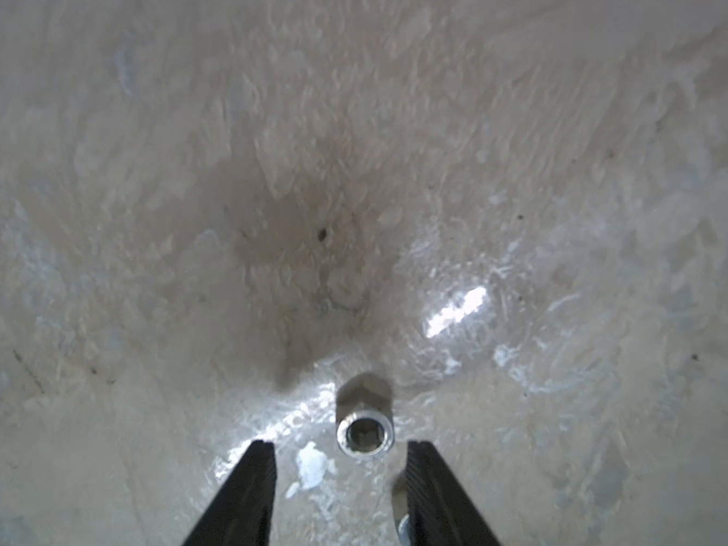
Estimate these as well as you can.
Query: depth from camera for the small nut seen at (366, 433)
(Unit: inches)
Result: Somewhere near 4.5 in.
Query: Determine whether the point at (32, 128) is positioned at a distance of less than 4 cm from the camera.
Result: no
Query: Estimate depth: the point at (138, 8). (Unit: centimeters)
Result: Approximately 8.1 cm.
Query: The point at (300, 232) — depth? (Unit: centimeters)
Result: It's 9.8 cm away.
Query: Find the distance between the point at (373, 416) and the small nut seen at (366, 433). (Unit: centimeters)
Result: Roughly 0.5 cm.
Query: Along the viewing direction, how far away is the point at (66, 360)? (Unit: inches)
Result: About 4.1 in.
